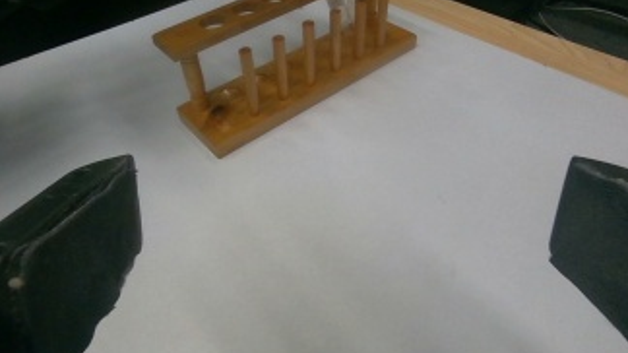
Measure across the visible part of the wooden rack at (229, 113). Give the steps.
True span ~ 19.3 cm
Opposite edges: (190, 94), (386, 15)
Span in the image = sqrt((386 - 190)**2 + (94 - 15)**2) = 211 px
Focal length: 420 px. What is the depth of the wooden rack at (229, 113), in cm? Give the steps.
Distance from the camera = focal length * true span / span in the image = 420 * 19.3 / 211 = 38.4 cm
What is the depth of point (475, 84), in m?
0.39
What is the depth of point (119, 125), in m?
0.38
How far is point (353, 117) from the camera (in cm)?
36.2
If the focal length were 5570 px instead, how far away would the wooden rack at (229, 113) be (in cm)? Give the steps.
Distance from the camera = focal length * true span / span in the image = 5570 * 19.3 / 211 = 509.5 cm
